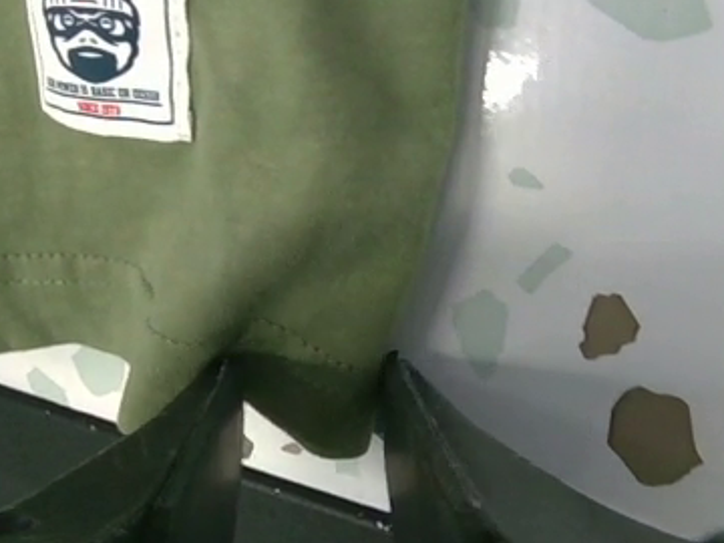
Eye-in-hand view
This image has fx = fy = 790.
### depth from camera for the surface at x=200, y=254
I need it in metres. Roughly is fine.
0.14 metres or so.

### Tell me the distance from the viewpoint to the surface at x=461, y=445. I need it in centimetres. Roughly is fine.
The camera is 10 centimetres from the surface at x=461, y=445.

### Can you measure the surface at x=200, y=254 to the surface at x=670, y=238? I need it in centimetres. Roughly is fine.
Somewhere around 8 centimetres.

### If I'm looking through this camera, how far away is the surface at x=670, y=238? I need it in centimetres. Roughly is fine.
It's roughly 12 centimetres from the lens.

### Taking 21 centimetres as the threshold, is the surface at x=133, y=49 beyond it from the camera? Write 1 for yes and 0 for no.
0

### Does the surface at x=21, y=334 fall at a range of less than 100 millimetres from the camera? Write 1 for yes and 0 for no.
0

